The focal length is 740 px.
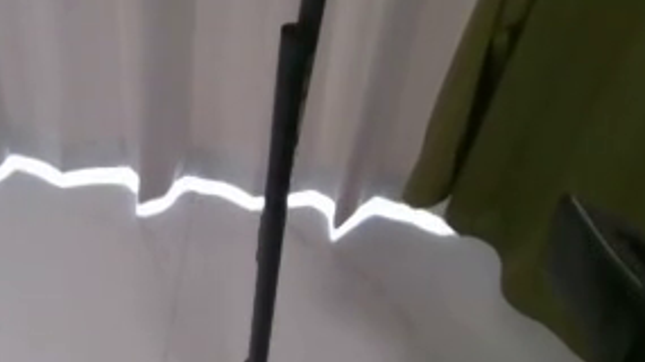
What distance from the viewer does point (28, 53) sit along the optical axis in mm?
1400

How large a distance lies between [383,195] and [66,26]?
747 millimetres

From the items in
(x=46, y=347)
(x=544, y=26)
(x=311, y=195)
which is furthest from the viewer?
(x=311, y=195)

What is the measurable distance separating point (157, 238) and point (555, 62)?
3.086 feet

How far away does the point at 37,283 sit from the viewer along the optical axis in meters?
1.333

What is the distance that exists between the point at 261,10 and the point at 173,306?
0.571m

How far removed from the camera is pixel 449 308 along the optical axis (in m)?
1.467

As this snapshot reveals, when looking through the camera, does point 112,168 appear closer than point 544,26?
No

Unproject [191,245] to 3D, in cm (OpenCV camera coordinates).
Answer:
(-27.1, 13.5, 148.5)

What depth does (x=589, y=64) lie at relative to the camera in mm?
756

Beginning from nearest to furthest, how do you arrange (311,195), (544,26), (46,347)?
(544,26) < (46,347) < (311,195)

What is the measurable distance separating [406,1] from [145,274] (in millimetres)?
699

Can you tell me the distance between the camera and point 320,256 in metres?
1.520

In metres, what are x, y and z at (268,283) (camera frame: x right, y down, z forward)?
(-0.061, 0.115, 0.803)

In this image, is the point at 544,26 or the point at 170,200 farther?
the point at 170,200

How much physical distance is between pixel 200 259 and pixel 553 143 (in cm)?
83.0

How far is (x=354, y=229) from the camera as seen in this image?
5.262 ft

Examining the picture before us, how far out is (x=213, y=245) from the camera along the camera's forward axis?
1.495 metres

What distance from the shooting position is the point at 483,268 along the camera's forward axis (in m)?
1.561

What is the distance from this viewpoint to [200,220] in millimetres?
1545

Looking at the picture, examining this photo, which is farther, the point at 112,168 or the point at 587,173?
the point at 112,168

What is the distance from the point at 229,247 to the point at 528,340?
600mm

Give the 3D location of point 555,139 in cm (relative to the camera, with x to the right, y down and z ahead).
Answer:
(23.7, -4.1, 81.2)
